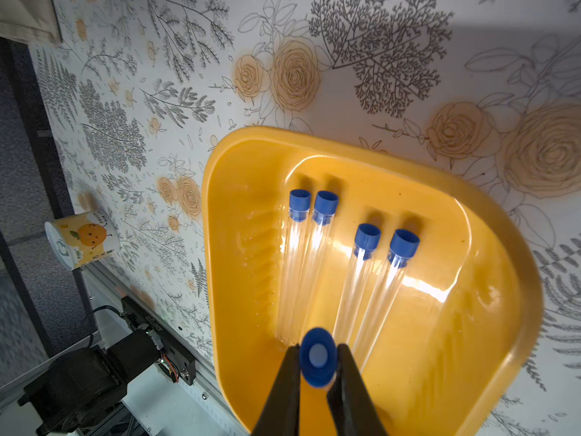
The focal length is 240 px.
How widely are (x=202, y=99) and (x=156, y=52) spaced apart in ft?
0.216

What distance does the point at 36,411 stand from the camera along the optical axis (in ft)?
1.112

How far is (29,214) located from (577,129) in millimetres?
759

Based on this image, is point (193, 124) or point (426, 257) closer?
point (426, 257)

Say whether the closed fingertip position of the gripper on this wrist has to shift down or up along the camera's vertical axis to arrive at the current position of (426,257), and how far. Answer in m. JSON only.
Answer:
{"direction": "up", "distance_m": 0.029}

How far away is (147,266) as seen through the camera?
403 mm

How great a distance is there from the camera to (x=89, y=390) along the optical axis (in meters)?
0.361

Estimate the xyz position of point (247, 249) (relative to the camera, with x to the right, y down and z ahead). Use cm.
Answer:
(-3.2, 2.3, 19.1)

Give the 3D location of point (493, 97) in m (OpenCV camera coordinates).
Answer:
(0.098, -0.054, 0.108)

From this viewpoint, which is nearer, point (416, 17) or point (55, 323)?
point (416, 17)

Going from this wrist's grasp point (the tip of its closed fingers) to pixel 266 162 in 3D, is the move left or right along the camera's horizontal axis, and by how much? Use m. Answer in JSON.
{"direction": "left", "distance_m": 0.025}

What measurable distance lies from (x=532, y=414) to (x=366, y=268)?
13.1 cm

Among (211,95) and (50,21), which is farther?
(50,21)

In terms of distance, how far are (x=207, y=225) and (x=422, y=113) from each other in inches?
5.45

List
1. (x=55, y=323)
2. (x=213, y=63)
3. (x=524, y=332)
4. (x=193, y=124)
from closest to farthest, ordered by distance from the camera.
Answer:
(x=524, y=332) → (x=213, y=63) → (x=193, y=124) → (x=55, y=323)

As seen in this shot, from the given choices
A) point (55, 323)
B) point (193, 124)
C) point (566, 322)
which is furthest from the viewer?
point (55, 323)

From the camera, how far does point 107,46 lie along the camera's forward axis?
280mm

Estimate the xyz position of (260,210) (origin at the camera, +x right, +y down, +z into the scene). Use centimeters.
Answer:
(-2.1, -0.5, 18.7)

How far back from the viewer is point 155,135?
28.0cm

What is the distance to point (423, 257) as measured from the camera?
144 mm

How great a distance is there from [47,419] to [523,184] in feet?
1.756

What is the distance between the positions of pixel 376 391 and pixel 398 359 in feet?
0.149

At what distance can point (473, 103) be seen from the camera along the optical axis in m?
0.113

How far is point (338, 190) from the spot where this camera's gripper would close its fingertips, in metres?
0.101

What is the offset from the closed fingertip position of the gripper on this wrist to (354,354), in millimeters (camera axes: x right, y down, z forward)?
(45, 57, 107)

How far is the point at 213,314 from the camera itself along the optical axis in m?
0.186

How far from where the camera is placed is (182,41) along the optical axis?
0.708 ft
